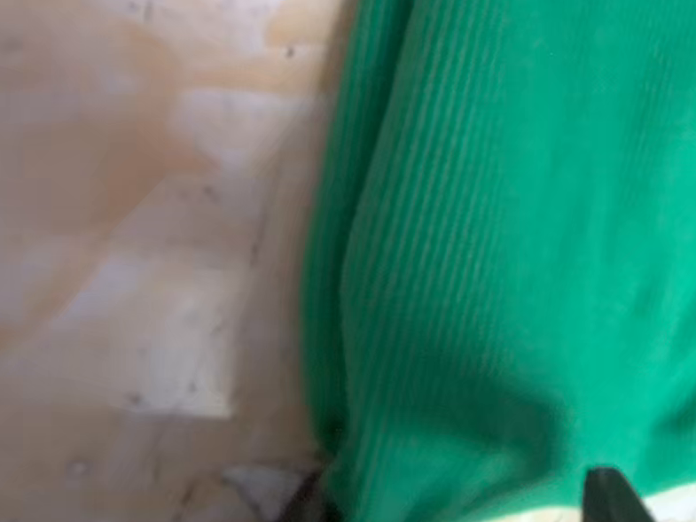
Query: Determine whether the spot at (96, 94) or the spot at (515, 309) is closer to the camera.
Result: the spot at (96, 94)
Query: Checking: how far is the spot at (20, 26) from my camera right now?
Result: 70 mm
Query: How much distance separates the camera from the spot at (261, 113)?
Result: 86 mm
